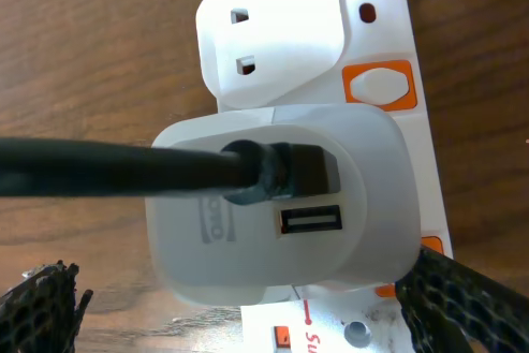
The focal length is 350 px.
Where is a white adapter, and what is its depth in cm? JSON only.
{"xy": [235, 251], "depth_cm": 8.3}
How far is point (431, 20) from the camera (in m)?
0.12
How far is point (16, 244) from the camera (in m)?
0.18
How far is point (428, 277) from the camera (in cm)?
7.7
